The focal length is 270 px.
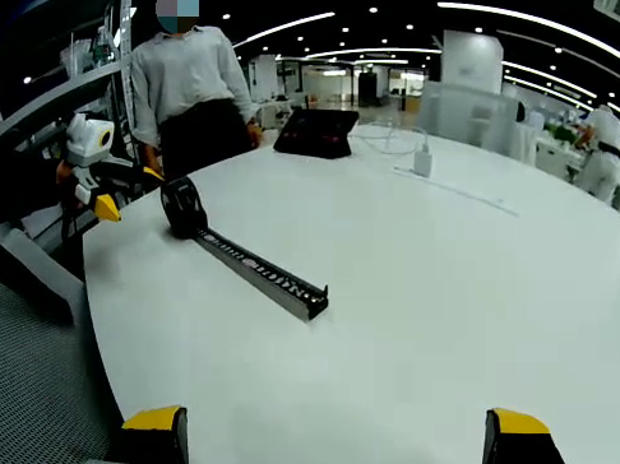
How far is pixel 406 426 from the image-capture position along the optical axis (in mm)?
128

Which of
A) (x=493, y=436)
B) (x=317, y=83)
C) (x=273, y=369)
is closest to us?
(x=493, y=436)

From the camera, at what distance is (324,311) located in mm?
223

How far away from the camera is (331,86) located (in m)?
5.17

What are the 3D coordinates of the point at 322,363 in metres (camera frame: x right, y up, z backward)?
(0.008, -0.095, -0.178)

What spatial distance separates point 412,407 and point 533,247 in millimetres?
288

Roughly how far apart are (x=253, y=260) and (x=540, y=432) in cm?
28.8

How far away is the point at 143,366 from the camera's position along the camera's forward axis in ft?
0.62

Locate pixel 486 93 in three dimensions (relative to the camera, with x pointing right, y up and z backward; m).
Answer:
(0.712, 0.633, -0.860)

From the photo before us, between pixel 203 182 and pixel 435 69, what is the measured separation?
17.239 feet

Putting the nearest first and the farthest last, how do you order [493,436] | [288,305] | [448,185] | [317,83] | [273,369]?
[493,436]
[273,369]
[288,305]
[448,185]
[317,83]

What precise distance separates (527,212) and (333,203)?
1.132ft

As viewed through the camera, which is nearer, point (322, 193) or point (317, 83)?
point (322, 193)

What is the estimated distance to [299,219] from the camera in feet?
1.24

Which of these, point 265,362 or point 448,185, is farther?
point 448,185

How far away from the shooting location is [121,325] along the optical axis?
237 mm

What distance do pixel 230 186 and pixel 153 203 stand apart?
7.91 inches

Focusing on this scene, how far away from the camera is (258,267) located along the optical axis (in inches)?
11.08

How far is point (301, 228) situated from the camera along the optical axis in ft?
1.16

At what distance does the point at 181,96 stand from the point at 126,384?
105.7 cm

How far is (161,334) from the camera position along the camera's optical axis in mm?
223

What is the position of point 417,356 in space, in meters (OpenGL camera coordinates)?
(0.079, -0.090, -0.172)

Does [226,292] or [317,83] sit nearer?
[226,292]
